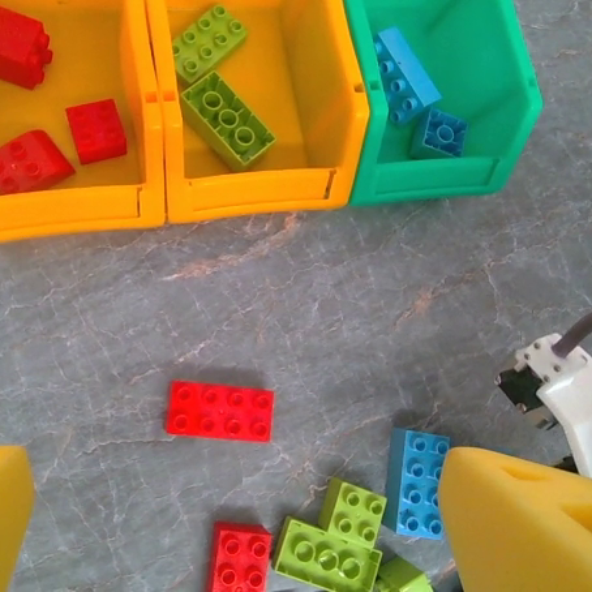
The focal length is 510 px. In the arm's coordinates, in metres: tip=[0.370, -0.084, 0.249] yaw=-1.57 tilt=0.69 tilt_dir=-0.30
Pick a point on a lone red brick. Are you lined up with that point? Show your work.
Lone red brick: at (219, 410)
Going straight down, the gripper lands at: (149, 412)
Offset right in the picture ~ 0.041 m
Offset up in the picture ~ 0.002 m
Picture right, in the arm's axes = (cos(yaw), sin(yaw)) = (cos(-1.57), sin(-1.57)) = (0.001, -1.000)
Picture up, in the arm's axes = (-sin(yaw), cos(yaw)) = (1.000, 0.001)
Move = offset right * picture right + offset up * picture up = 0.041 * (0.001, -1.000) + 0.002 * (1.000, 0.001) = (0.002, -0.041) m
Goal = tip + move = (0.370, -0.084) + (0.002, -0.041) = (0.372, -0.125) m
Length of the move = sqrt(0.002**2 + (-0.041)**2) = 0.041 m
Lined up (within 0.02 m)? 0.041 >= 0.02, so no
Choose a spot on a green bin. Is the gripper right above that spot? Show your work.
Green bin: at (429, 176)
Going straight down, the gripper lands at: (149, 412)
Offset right in the picture ~ 0.179 m
Offset up in the picture ~ 0.152 m
Picture right, in the arm's axes = (cos(yaw), sin(yaw)) = (cos(-1.57), sin(-1.57)) = (0.001, -1.000)
Picture up, in the arm's axes = (-sin(yaw), cos(yaw)) = (1.000, 0.001)
Move = offset right * picture right + offset up * picture up = 0.179 * (0.001, -1.000) + 0.152 * (1.000, 0.001) = (0.152, -0.179) m
Goal = tip + move = (0.370, -0.084) + (0.152, -0.179) = (0.522, -0.263) m
Length of the move = sqrt(0.152**2 + (-0.179)**2) = 0.235 m
Lined up (within 0.02 m)? 0.235 >= 0.02, so no
